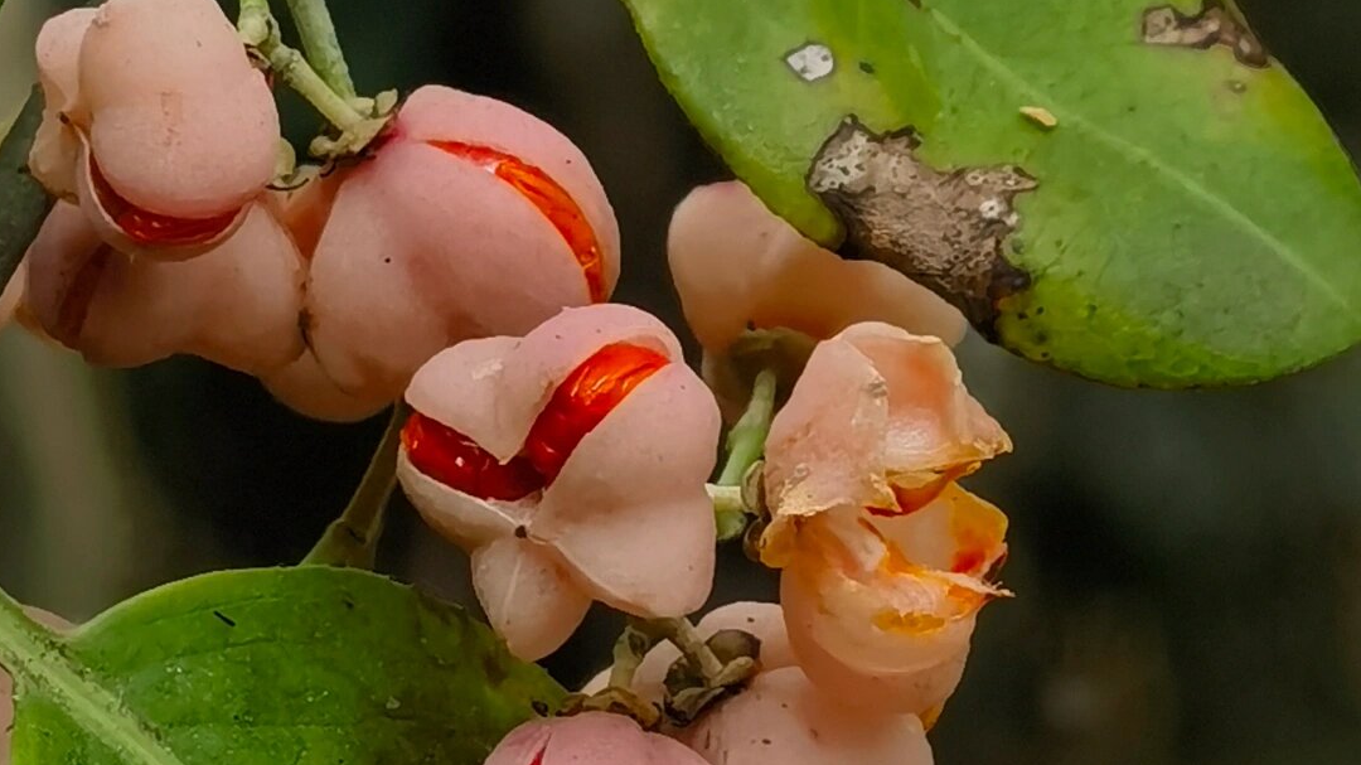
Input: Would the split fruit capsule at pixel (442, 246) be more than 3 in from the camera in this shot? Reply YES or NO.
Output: YES
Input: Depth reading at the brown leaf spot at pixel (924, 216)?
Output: 4.8 in
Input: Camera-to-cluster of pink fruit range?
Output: 4.5 in
